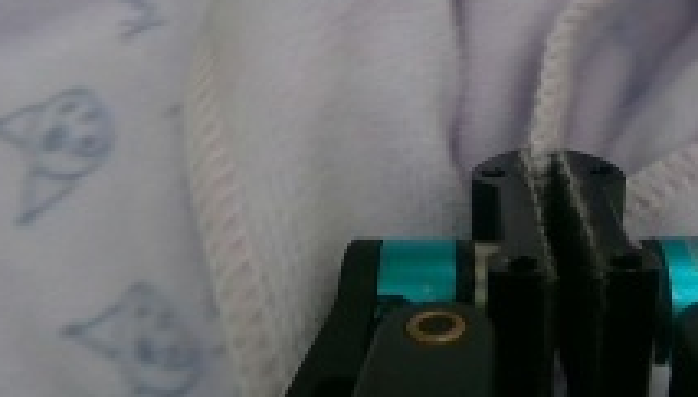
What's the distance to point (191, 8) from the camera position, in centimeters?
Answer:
15 centimeters
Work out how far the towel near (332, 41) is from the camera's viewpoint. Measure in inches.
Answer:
5 inches
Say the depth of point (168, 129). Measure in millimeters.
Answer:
138 millimeters
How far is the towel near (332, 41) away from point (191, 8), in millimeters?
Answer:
45 millimeters
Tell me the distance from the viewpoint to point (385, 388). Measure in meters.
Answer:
0.06 meters
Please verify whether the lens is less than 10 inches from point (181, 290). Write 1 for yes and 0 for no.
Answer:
1
